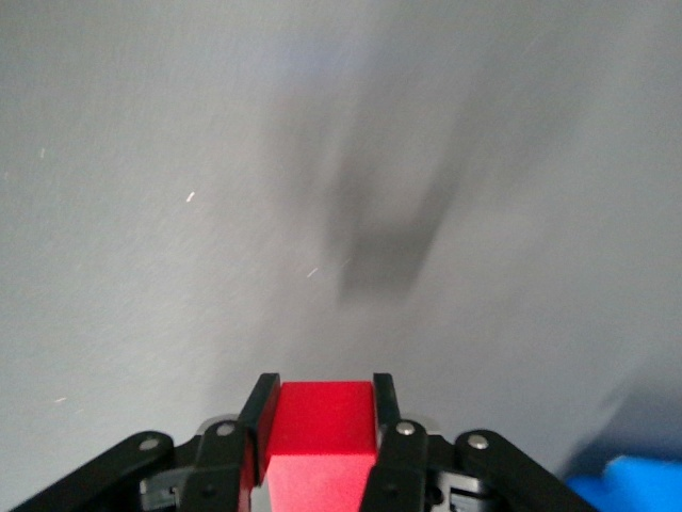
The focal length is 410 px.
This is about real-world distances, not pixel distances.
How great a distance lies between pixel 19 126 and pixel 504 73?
0.216m

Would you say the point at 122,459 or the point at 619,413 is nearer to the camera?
the point at 122,459

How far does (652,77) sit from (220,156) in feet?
0.684

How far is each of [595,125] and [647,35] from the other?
42mm

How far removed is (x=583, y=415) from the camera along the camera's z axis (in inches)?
10.98

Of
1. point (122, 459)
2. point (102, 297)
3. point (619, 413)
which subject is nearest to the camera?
point (122, 459)

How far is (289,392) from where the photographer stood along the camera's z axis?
148 mm

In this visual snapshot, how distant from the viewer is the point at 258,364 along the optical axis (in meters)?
0.236

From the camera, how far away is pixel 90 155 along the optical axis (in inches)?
7.23

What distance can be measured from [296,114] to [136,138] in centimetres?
7.2

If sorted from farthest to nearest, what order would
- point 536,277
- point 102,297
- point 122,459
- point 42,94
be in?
point 536,277 → point 102,297 → point 42,94 → point 122,459

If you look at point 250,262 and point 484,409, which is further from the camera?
point 484,409

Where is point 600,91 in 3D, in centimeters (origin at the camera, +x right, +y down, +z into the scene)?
(12.3, -8.0, 19.5)

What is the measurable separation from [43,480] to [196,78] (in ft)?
0.851

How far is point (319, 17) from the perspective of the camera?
0.172 meters

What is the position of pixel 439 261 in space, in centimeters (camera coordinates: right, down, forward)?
(5.2, 0.2, 22.2)

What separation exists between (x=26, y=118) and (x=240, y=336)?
0.140 m

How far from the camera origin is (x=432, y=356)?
0.809ft

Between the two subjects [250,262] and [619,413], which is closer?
[250,262]

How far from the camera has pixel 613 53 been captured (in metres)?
0.189

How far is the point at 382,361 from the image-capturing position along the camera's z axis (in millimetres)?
244

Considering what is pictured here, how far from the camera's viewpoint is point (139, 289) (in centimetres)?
21.1

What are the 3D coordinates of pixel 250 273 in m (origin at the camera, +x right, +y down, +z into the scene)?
(-0.048, 0.008, 0.214)
